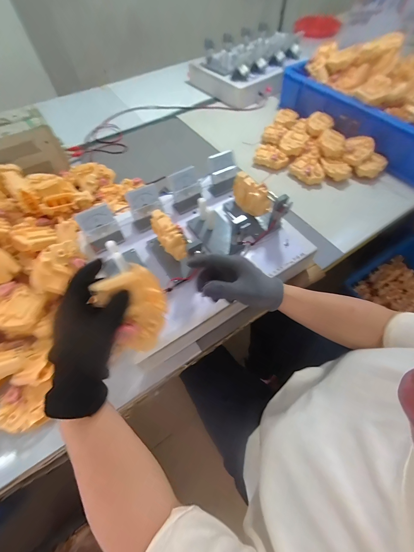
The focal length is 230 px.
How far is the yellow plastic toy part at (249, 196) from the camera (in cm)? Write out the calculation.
Endpoints: (233, 182), (271, 206)
Physical size ≈ 9.0 cm
Apparent size = sqrt((271 - 233)^2 + (206 - 182)^2) = 45 px
Depth = focal length * physical size / apparent size = 230 * 9.0 / 45 = 46.0 cm
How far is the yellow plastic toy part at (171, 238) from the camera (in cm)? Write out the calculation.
Endpoints: (155, 209), (183, 260)
Physical size ≈ 9.9 cm
Apparent size = sqrt((183 - 155)^2 + (260 - 209)^2) = 58 px
Depth = focal length * physical size / apparent size = 230 * 9.9 / 58 = 39.3 cm
